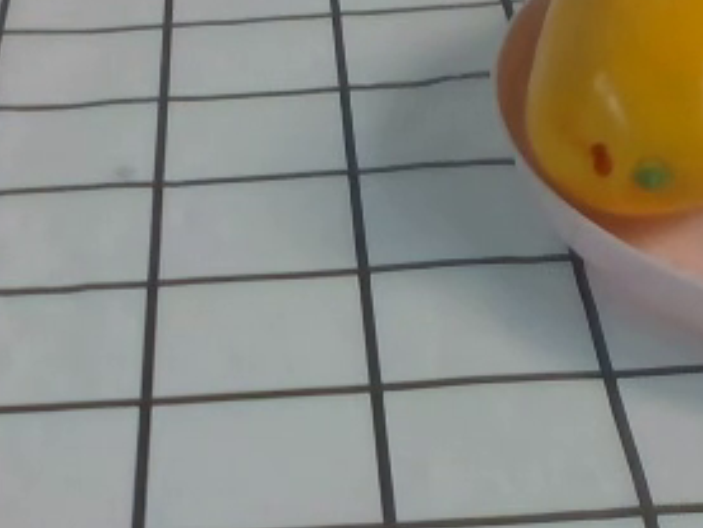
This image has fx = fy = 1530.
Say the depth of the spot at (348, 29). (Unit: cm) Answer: Somewhere near 43.7 centimetres.
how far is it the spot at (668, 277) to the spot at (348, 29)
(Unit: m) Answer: Around 0.156 metres, point to point.
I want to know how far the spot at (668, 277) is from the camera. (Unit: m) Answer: Around 0.313 metres.
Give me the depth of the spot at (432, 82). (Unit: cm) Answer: Roughly 41.3 centimetres.
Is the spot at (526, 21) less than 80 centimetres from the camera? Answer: yes
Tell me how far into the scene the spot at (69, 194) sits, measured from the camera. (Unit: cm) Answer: Looks like 38.1 centimetres.
